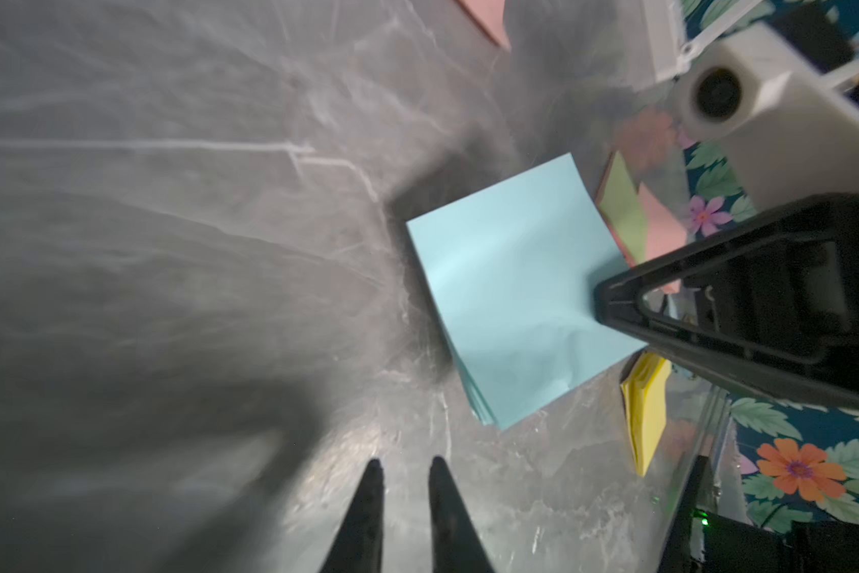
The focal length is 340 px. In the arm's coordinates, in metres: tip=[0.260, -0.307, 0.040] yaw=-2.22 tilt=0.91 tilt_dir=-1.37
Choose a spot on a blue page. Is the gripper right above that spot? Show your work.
Blue page: at (517, 248)
Going straight down, the gripper lands at: (412, 474)
Error right in the picture ≈ 0.057 m
Error up in the picture ≈ 0.070 m
Picture right, in the arm's axes = (cos(yaw), sin(yaw)) = (cos(-2.22), sin(-2.22)) = (-0.605, -0.797)
Picture up, in the arm's axes = (-sin(yaw), cos(yaw)) = (0.797, -0.605)
Move = error right × picture right + error up × picture up = 0.057 × (-0.605, -0.797) + 0.070 × (0.797, -0.605) = (0.021, -0.088) m
Target = tip + move = (0.260, -0.307) + (0.021, -0.088) = (0.281, -0.395) m
Length of the move = √(0.021² + (-0.088)²) = 0.090 m
Lined up (within 0.02 m)? 0.090 ≥ 0.02, so no
